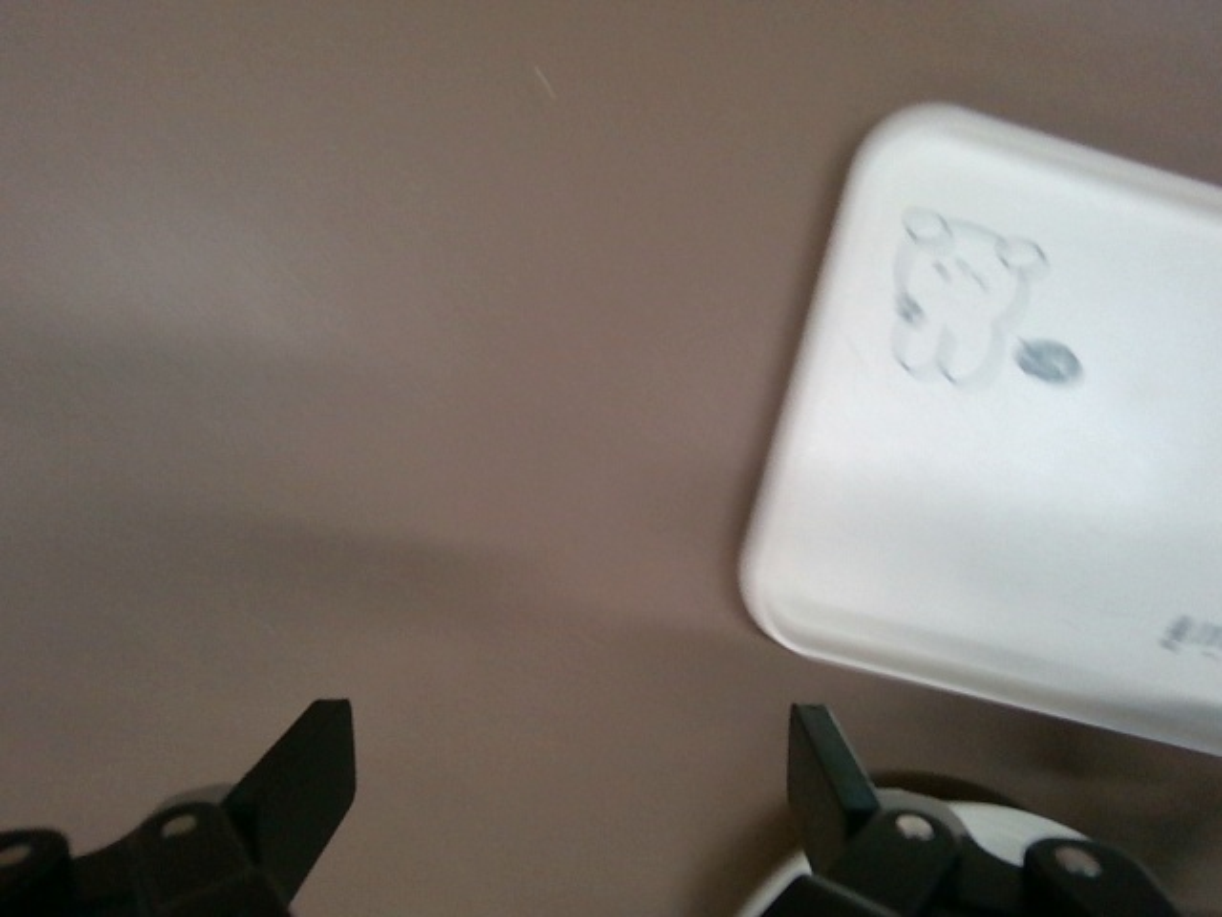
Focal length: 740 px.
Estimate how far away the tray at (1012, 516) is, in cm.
30.1
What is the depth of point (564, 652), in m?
0.302
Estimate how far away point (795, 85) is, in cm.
28.9
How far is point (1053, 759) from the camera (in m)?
0.317
